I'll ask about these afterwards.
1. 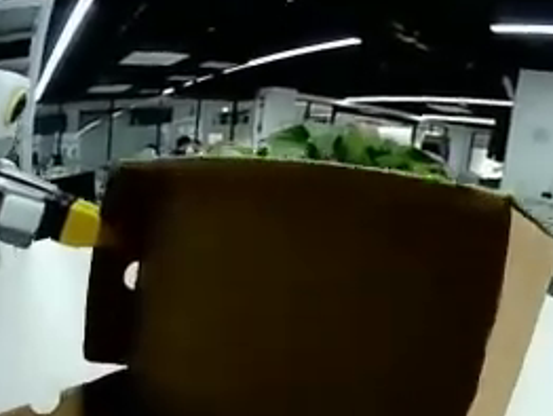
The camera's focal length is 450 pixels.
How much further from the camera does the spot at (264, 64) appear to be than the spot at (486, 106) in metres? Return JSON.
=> {"answer_m": 0.88}
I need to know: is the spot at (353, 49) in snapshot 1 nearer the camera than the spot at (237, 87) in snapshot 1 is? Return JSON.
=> {"answer": true}
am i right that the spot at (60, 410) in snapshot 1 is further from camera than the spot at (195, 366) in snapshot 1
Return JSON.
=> {"answer": true}
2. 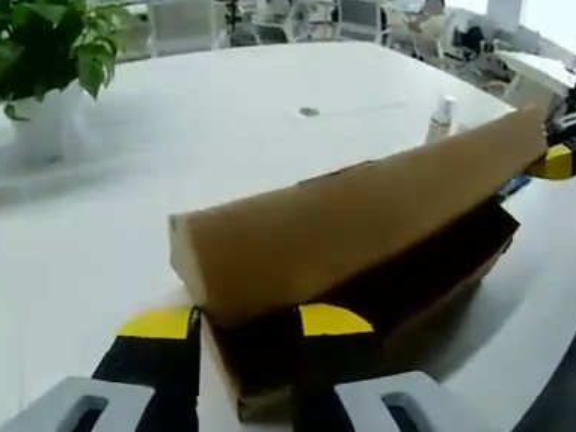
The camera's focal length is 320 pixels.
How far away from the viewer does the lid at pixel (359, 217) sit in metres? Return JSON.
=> {"answer_m": 0.12}
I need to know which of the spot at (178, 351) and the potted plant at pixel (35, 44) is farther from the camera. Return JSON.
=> {"answer": "potted plant at pixel (35, 44)"}
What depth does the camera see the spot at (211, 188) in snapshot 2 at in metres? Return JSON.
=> {"answer_m": 0.41}
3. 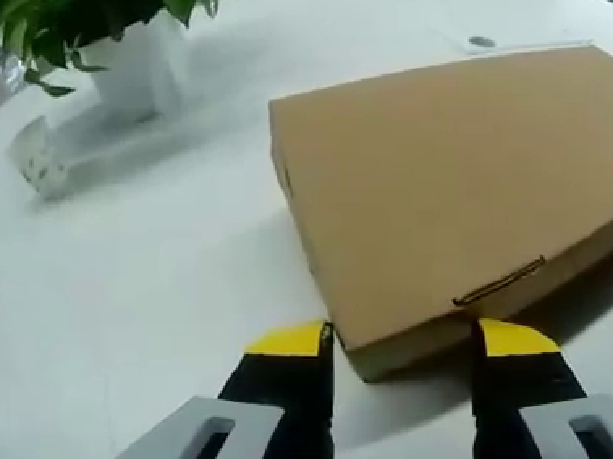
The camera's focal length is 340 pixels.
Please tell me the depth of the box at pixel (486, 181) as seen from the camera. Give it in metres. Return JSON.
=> {"answer_m": 0.13}
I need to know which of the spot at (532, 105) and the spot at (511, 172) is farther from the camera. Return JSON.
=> {"answer": "spot at (532, 105)"}
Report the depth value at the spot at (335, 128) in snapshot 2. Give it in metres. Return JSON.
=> {"answer_m": 0.56}
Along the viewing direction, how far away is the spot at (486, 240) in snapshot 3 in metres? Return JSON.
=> {"answer_m": 0.12}
